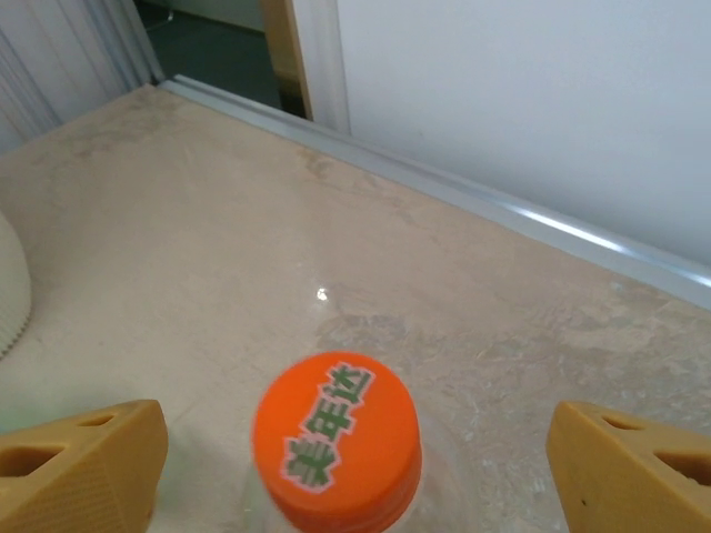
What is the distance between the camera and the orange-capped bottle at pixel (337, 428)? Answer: Looks like 7.3 centimetres.
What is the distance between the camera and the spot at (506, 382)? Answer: Looks like 24.5 centimetres.
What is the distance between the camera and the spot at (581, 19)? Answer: Looks like 30.2 centimetres.
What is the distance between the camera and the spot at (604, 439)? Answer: Looks like 7.4 centimetres.
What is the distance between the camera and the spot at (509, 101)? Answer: Looks like 37.4 centimetres.
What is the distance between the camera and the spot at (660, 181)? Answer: Looks like 33.0 centimetres.
